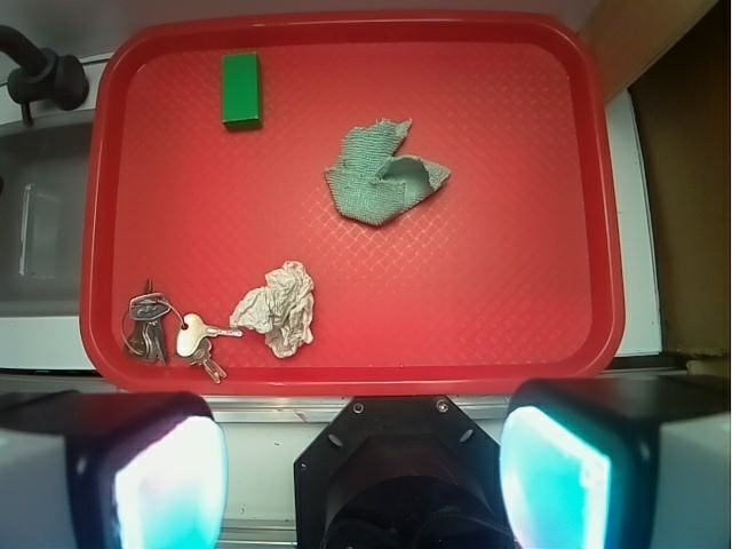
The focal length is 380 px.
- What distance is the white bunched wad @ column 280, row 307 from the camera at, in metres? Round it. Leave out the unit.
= 0.29
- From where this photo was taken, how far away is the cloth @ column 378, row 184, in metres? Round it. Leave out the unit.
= 0.30
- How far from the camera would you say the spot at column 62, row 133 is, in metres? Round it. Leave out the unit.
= 0.33
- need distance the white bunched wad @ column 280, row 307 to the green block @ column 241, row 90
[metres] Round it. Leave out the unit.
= 0.18
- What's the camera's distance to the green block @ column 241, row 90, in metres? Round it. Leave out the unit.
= 0.31
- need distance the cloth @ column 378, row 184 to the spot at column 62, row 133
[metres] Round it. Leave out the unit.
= 0.30
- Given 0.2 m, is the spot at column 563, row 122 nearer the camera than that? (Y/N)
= N
